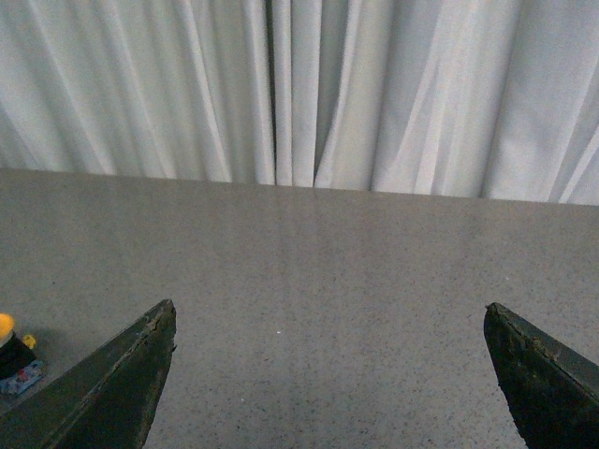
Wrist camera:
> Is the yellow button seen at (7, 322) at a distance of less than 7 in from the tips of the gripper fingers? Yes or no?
No
